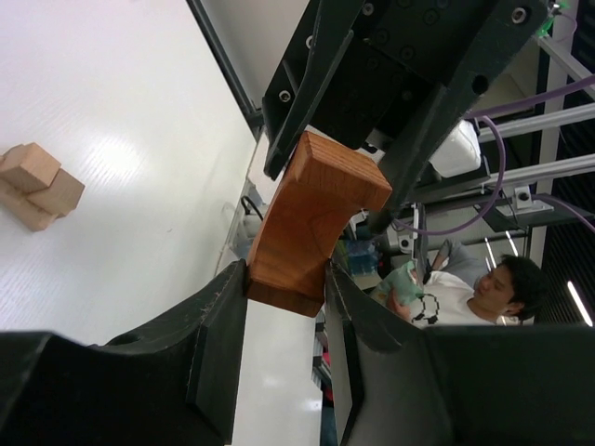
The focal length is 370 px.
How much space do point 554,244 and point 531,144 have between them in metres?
1.403

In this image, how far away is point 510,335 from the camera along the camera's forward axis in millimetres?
33

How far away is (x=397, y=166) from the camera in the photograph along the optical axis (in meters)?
0.152

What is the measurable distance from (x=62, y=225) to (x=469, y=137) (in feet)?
1.518

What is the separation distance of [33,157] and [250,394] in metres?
0.530

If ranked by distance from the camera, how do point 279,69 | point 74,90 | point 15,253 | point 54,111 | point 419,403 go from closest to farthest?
point 419,403, point 279,69, point 15,253, point 54,111, point 74,90

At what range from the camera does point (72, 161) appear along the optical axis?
0.404 meters

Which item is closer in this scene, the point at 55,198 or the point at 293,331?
the point at 55,198

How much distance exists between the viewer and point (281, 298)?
13.4cm

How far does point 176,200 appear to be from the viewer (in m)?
0.568

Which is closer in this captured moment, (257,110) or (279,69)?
(279,69)

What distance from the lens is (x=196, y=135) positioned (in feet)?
2.155

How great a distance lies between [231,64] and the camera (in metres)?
0.987

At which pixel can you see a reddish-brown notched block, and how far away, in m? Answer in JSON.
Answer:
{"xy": [315, 214], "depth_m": 0.131}

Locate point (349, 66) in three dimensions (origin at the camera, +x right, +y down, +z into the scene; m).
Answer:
(0.024, -0.080, 0.184)

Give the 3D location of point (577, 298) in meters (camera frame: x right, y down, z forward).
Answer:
(3.183, 0.864, 4.146)

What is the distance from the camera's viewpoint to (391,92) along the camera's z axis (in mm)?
186

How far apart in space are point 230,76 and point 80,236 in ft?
2.396
